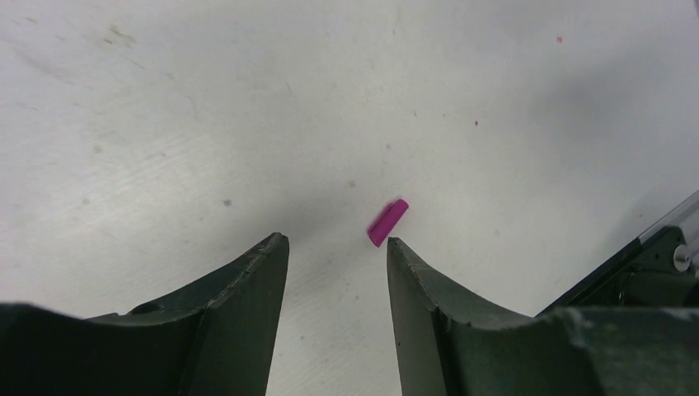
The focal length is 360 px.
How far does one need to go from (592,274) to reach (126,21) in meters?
0.457

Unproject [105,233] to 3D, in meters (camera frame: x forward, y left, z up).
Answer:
(0.227, 0.156, -0.020)

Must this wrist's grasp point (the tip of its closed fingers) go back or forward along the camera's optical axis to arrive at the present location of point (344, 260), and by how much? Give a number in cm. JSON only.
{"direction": "forward", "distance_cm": 12.9}

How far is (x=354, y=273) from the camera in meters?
0.281

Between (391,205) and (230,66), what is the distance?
6.25 inches

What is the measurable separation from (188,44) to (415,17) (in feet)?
0.594

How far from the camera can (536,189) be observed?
33.8 cm

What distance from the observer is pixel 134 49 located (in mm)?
233

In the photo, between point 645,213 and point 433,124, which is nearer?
point 433,124

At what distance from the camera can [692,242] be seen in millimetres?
404

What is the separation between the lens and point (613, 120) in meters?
0.372

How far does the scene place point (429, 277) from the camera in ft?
0.317

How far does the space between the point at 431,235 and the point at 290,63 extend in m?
0.177

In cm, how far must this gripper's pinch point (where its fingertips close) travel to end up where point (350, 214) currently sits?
13.1

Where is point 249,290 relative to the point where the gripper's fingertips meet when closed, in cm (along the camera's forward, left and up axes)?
(-5.4, 2.1, -0.7)

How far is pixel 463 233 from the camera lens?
12.30 inches

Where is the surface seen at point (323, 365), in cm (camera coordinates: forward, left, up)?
(27.3, 1.8, -12.5)

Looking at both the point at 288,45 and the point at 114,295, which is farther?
the point at 288,45

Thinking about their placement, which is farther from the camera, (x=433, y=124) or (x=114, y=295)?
(x=433, y=124)

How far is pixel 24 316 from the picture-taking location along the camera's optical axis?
3.5 centimetres

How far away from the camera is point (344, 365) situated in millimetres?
278

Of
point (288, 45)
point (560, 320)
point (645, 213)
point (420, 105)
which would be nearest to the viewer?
point (560, 320)

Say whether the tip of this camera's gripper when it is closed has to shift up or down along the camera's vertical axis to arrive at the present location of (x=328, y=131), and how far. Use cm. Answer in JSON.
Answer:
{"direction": "up", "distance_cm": 7.1}

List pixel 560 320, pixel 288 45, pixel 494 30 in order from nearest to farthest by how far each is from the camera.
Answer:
pixel 560 320
pixel 288 45
pixel 494 30

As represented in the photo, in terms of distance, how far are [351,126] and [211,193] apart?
0.116 meters

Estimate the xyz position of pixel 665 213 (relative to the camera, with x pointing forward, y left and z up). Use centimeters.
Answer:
(39.7, -35.8, -1.2)

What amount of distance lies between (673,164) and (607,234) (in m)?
0.130
